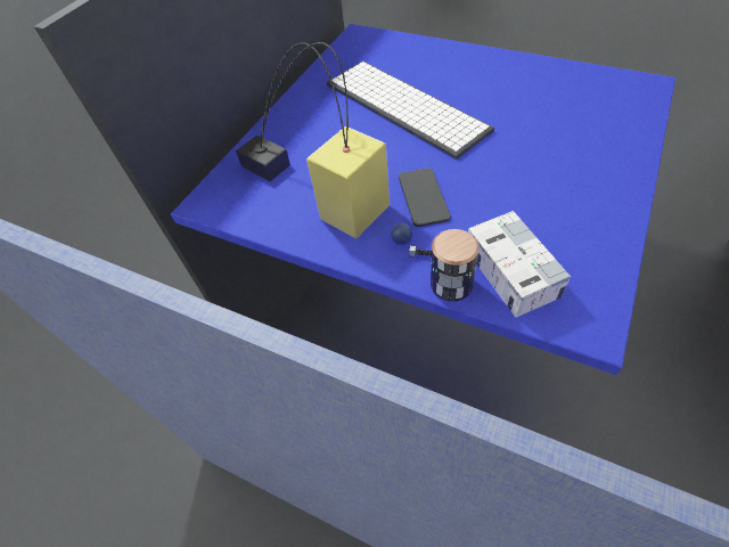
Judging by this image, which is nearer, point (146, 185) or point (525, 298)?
point (525, 298)

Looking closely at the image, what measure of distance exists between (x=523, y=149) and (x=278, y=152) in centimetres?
52.8

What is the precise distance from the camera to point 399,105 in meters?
1.152

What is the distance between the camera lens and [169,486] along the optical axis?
1425 millimetres

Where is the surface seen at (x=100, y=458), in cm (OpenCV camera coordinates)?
(-79.8, 56.2, 149.2)

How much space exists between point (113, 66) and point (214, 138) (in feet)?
0.963

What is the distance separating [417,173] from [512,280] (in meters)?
0.353

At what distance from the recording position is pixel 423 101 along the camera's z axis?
3.770ft

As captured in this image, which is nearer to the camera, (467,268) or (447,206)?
(467,268)

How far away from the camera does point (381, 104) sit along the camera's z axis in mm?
1157

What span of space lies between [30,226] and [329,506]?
189.7 cm

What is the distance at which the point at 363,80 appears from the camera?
4.017 feet

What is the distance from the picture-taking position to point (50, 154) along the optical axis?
243.4cm

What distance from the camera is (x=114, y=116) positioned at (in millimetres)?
863

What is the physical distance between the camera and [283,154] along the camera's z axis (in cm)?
103.9

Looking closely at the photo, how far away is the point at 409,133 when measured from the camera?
110.9 centimetres

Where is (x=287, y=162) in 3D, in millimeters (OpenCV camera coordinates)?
(-167, -243, 1063)

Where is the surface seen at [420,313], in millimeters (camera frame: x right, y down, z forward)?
(200, 142, 1697)

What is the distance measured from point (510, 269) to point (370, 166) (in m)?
0.298

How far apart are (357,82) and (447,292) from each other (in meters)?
0.683
